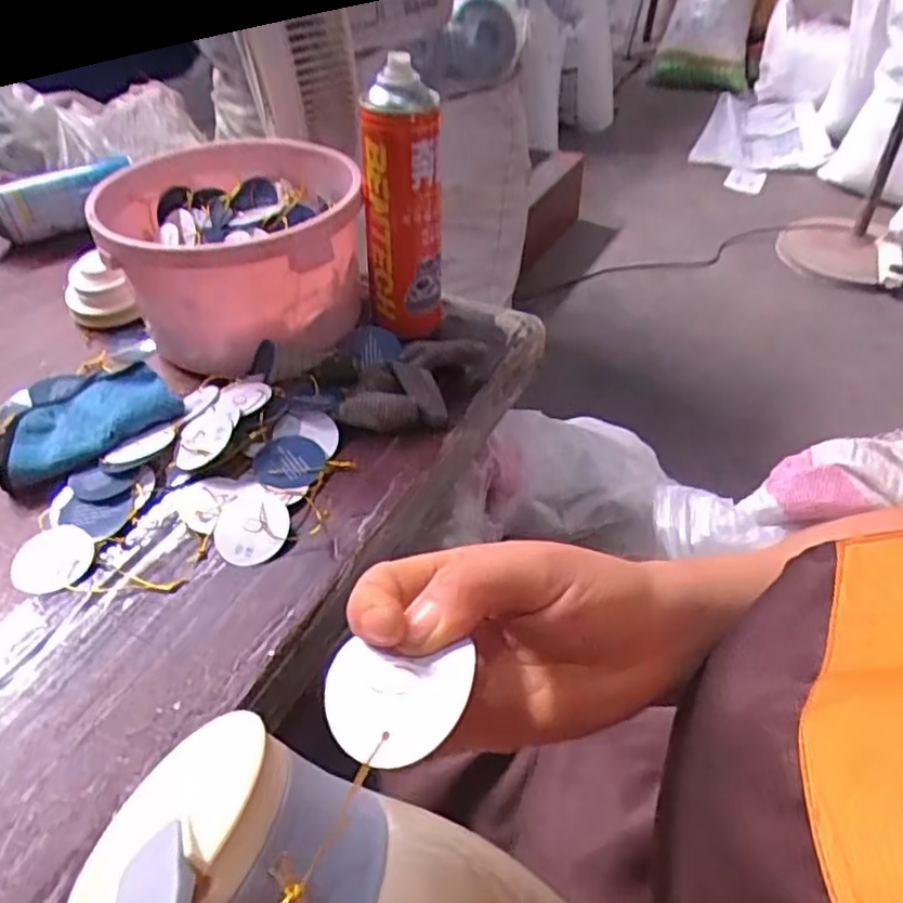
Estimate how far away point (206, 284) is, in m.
0.554
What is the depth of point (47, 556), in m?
0.461
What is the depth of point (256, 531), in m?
0.475
